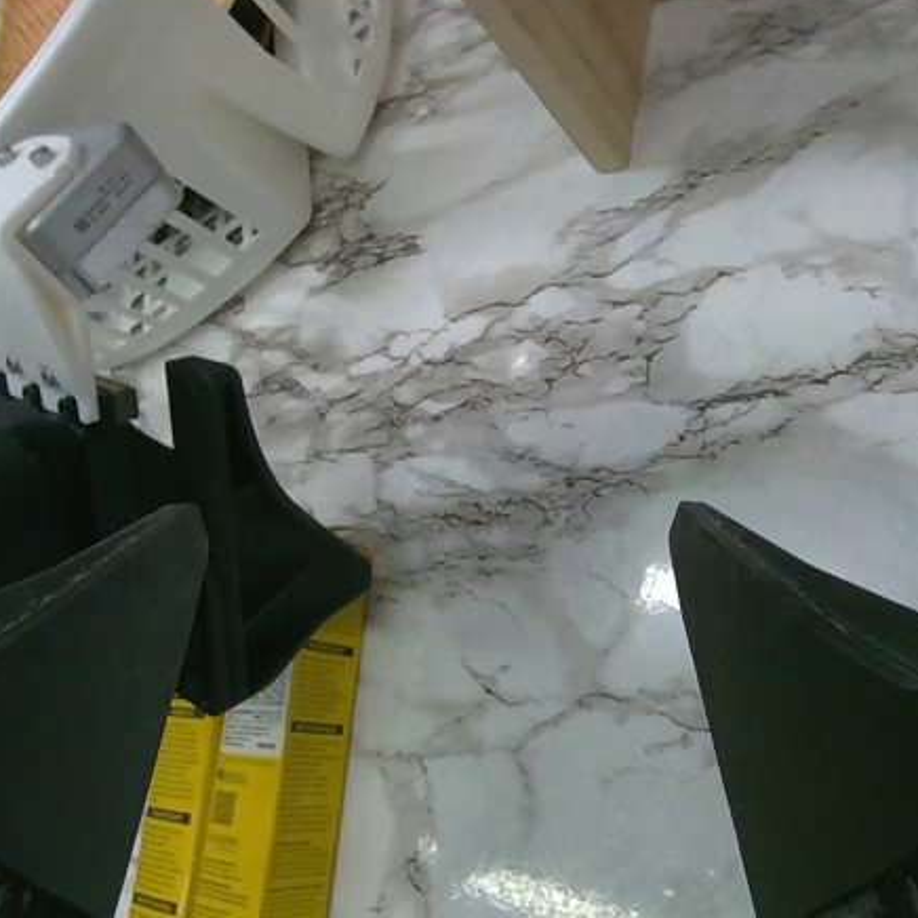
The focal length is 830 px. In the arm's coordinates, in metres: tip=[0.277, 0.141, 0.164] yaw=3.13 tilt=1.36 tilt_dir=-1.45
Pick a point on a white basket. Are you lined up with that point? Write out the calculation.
White basket: at (146, 53)
Spot straight below the gripper: (709, 649)
Offset right in the picture ≈ -0.149 m
Offset up in the picture ≈ 0.227 m
Picture right, in the arm's axes = (cos(yaw), sin(yaw)) = (cos(3.13), sin(3.13)) = (-1.000, 0.012)
Picture up, in the arm's axes = (-sin(yaw), cos(yaw)) = (-0.012, -1.000)
Move = offset right × picture right + offset up × picture up = -0.149 × (-1.000, 0.012) + 0.227 × (-0.012, -1.000) = (0.146, -0.229) m
Goal = tip + move = (0.277, 0.141) + (0.146, -0.229) = (0.423, -0.088) m
Distance to move = √(0.146² + (-0.229)²) = 0.272 m
Lined up (within 0.02 m)? 0.272 ≥ 0.02, so no
